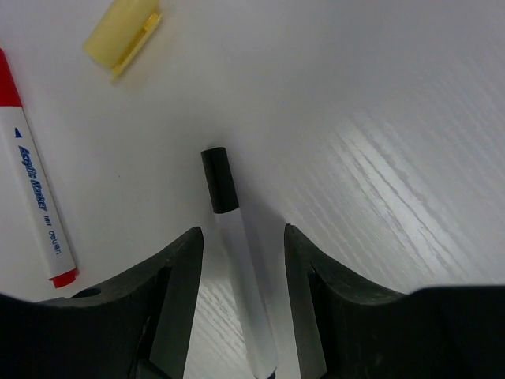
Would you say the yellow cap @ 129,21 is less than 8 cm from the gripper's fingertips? No.
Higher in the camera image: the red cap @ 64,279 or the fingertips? The fingertips.
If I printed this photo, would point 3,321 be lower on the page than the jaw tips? Yes.
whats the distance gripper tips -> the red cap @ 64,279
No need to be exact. Around 10 cm.
